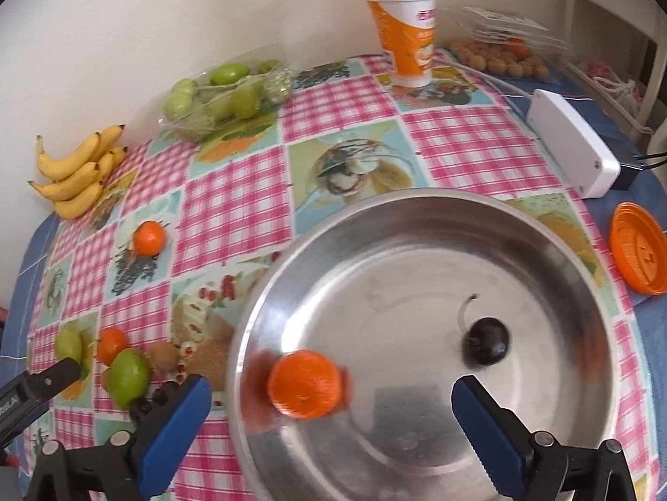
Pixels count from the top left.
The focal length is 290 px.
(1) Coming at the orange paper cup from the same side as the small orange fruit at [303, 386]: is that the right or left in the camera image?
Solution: left
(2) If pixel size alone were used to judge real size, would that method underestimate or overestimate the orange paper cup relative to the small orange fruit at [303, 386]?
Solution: underestimate
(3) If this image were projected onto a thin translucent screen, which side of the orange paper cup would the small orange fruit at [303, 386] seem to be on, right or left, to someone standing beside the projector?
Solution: left
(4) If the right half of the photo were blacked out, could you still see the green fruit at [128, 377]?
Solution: yes
